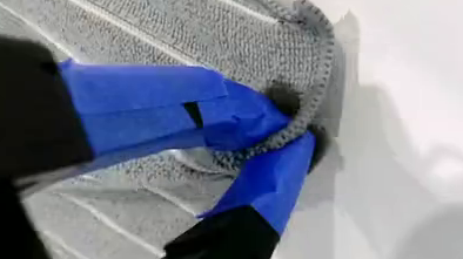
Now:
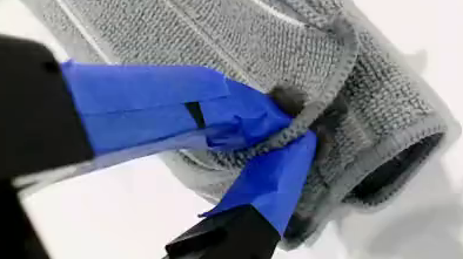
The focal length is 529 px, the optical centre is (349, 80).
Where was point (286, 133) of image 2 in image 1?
moved
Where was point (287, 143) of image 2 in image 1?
moved
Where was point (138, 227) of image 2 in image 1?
out of view
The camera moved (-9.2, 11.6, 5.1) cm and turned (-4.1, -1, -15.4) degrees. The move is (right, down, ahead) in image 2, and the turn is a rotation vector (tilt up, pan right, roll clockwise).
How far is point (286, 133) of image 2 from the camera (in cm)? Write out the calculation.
Same point in image 1: it moved, so can't triangulate
Estimated depth ≈ 13.1 cm
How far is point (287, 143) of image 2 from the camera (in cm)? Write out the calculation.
Same point in image 1: it moved, so can't triangulate
Estimated depth ≈ 13.1 cm
